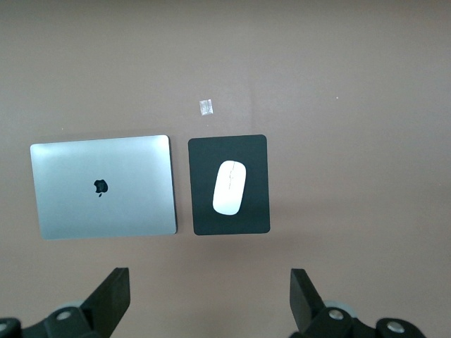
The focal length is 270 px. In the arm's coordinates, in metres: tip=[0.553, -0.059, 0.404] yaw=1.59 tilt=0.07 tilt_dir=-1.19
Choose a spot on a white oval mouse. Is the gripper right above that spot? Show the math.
White oval mouse: pixel (230, 188)
Spot straight below the gripper: (236, 180)
Gap right in the picture ≈ -0.013 m
Gap up in the picture ≈ -0.016 m
Picture right, in the arm's axes = (cos(yaw), sin(yaw)) = (cos(1.59), sin(1.59)) = (-0.019, 1.000)
Picture up, in the arm's axes = (-sin(yaw), cos(yaw)) = (-1.000, -0.019)
Move = gap right · picture right + gap up · picture up = -0.013 · (-0.019, 1.000) + (-0.016) · (-1.000, -0.019) = (0.016, -0.013) m
Goal = tip + move = (0.553, -0.059) + (0.016, -0.013) = (0.569, -0.072) m
Length of the move = √(0.016² + (-0.013)²) = 0.021 m
Lined up (within 0.02 m)? 0.021 ≥ 0.02, so no
